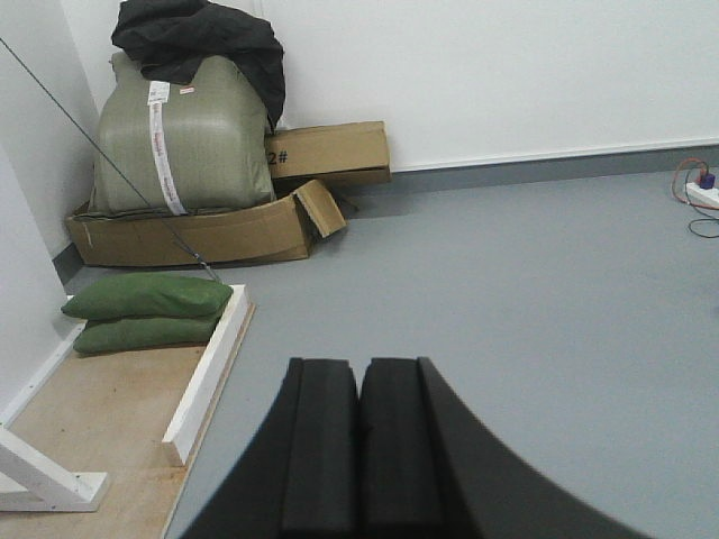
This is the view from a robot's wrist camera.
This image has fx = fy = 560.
[INFO] the green sack at (128, 294) real width: 0.13 m.
[INFO] estimated depth of the green sack at (128, 294): 1.62 m.
[INFO] depth reading for the power strip: 2.12 m.
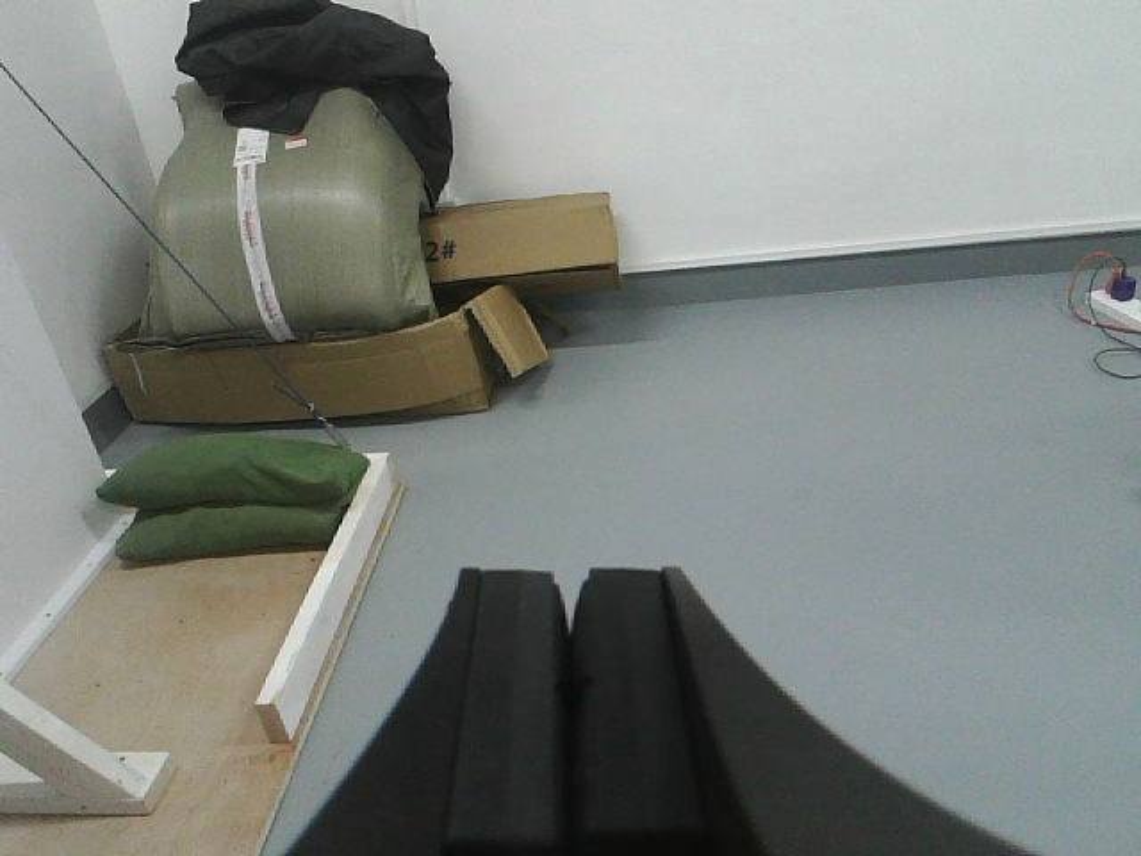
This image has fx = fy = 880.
[INFO] estimated depth of the green sack at (207, 468): 1.61 m.
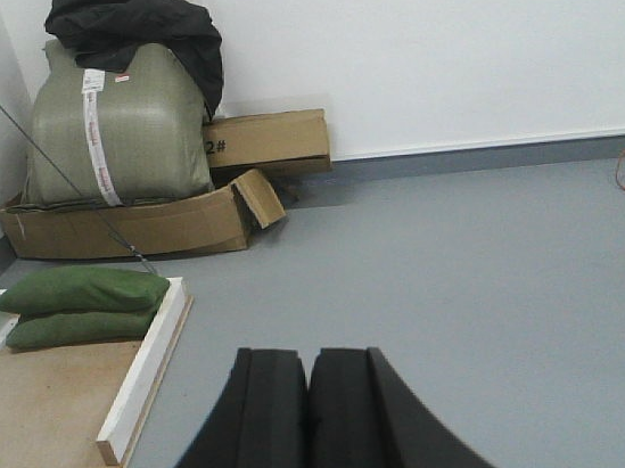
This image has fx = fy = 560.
[INFO] estimated depth of the green sack at (64, 287): 1.60 m.
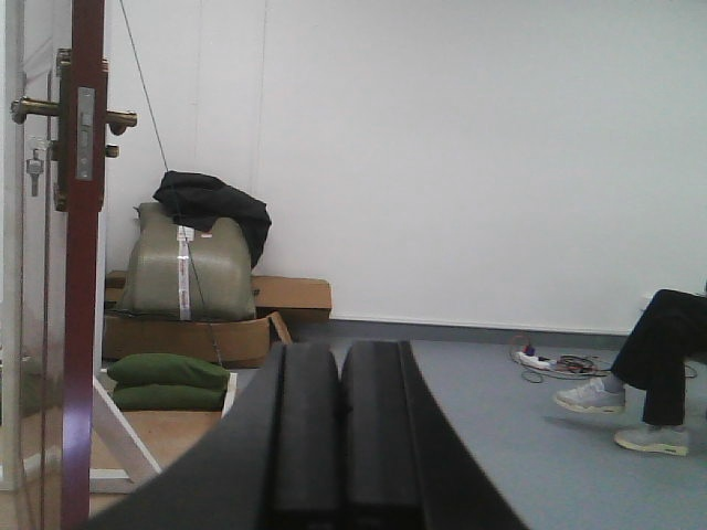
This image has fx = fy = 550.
[INFO] estimated depth of the green sack at (140, 369): 2.13 m.
